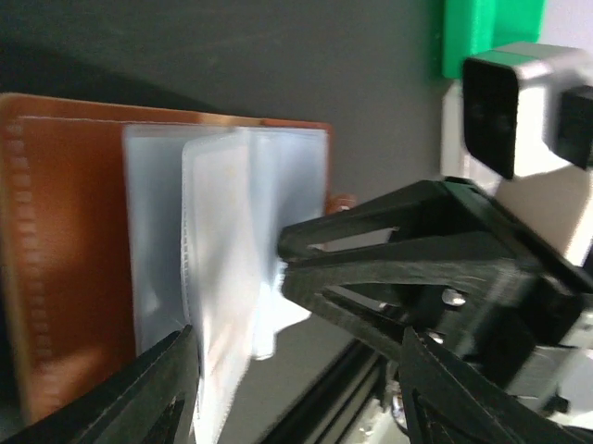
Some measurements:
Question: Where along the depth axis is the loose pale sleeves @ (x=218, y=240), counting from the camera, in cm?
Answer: 11.6 cm

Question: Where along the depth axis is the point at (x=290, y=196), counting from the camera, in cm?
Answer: 16.8 cm

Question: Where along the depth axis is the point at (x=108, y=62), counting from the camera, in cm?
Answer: 9.7 cm

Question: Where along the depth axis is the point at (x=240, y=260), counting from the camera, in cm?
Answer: 13.4 cm

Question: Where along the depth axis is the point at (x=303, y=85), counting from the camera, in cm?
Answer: 17.4 cm

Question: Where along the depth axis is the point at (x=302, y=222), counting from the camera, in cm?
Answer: 16.5 cm

